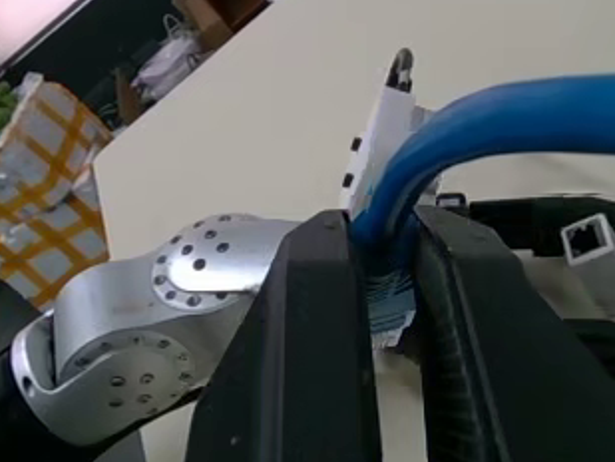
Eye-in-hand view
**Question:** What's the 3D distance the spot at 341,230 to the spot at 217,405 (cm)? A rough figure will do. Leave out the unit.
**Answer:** 3

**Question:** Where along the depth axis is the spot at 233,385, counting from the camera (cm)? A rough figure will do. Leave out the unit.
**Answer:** 7

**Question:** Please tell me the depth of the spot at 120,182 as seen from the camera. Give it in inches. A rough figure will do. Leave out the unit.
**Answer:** 29

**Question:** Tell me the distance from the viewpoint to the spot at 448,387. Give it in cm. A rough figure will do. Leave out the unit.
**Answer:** 7

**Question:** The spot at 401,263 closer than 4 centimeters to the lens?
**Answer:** No.

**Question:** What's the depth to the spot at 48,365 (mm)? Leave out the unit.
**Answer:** 316

